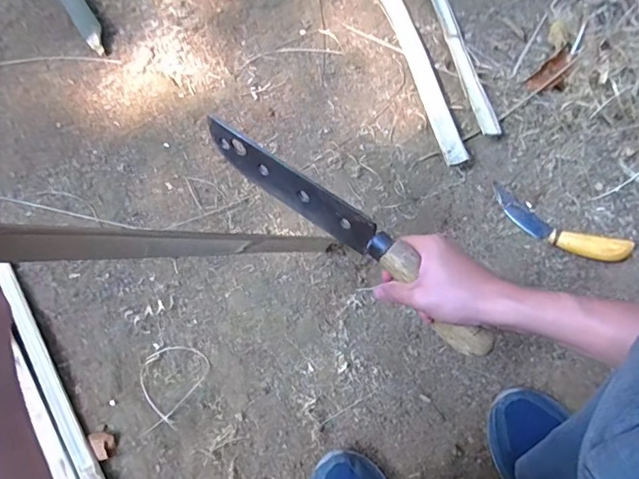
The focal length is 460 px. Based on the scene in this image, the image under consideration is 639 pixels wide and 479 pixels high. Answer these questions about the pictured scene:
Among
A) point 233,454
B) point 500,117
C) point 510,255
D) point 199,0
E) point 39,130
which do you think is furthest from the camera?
point 199,0

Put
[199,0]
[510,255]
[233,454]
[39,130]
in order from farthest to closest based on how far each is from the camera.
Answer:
1. [199,0]
2. [39,130]
3. [510,255]
4. [233,454]

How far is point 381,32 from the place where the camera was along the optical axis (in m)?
0.848

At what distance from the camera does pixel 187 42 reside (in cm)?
88.5

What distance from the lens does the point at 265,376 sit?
630 mm

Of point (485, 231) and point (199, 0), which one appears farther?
point (199, 0)

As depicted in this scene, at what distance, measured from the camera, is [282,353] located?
2.100 feet

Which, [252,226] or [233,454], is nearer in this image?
[233,454]

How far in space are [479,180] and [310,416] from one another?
43.9 cm

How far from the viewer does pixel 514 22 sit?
0.826 meters

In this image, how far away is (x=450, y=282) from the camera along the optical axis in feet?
1.356

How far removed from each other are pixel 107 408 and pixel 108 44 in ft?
2.084

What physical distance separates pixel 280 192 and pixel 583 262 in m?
0.462

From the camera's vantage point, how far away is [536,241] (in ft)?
2.199

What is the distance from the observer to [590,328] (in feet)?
1.163

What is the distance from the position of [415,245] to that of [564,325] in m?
0.153

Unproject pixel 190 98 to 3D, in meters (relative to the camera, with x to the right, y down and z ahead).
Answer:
(-0.223, -0.247, 0.820)

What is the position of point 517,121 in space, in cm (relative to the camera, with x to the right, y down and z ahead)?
(32.8, -19.5, 73.0)

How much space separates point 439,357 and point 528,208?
279 mm

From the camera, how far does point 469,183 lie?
716 mm

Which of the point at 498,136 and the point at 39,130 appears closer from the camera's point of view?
the point at 498,136

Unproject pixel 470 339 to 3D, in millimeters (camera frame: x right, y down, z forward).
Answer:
(154, 102, 455)

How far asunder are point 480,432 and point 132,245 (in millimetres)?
487
